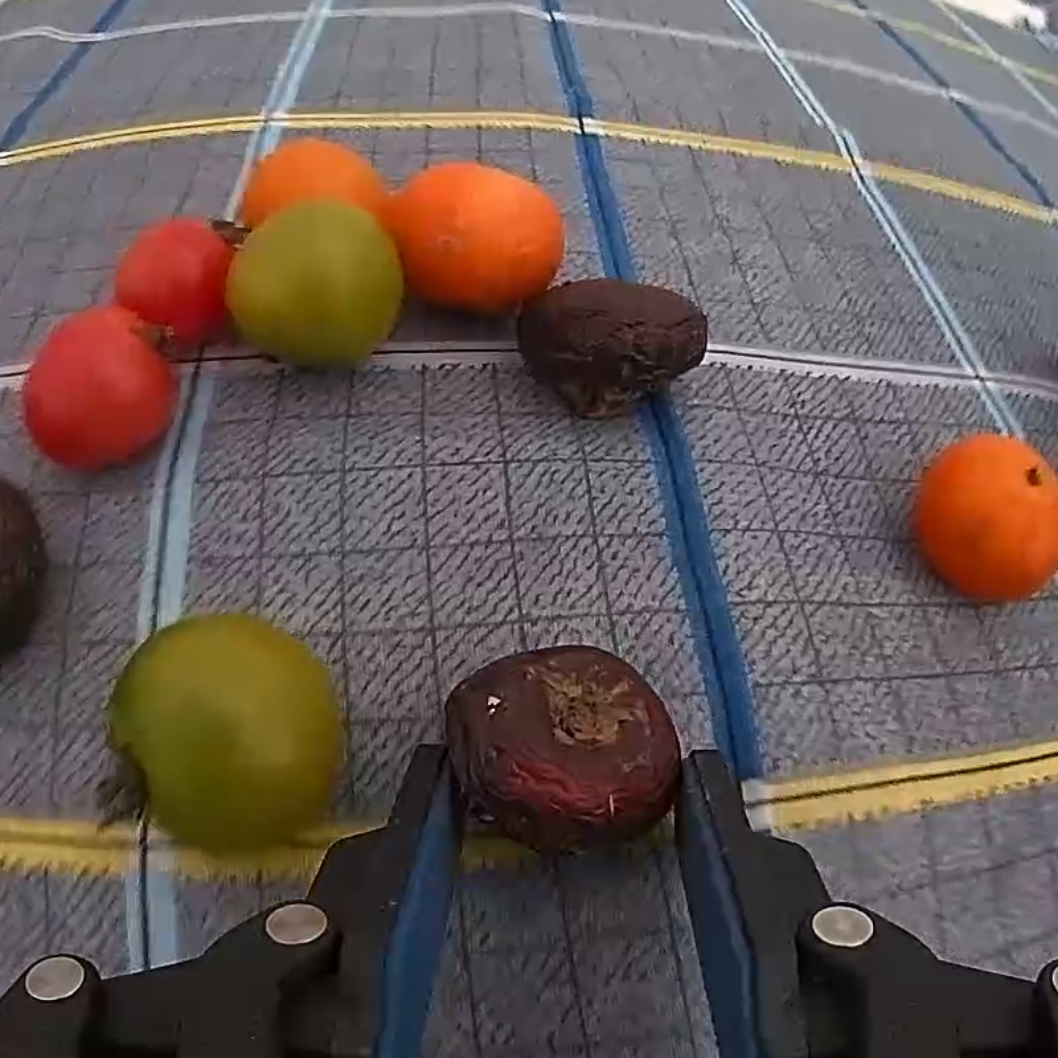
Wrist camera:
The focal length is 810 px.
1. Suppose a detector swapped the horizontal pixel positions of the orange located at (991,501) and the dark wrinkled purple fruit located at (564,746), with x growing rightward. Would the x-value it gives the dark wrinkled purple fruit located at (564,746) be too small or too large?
too large
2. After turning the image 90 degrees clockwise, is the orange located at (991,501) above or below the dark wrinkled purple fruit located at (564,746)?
below
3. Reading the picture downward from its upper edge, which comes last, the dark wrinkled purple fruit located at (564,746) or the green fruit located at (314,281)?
the dark wrinkled purple fruit
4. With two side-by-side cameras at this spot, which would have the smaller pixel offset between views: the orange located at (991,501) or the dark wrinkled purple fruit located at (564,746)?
the orange
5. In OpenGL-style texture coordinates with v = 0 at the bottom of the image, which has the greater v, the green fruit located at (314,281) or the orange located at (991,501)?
the green fruit
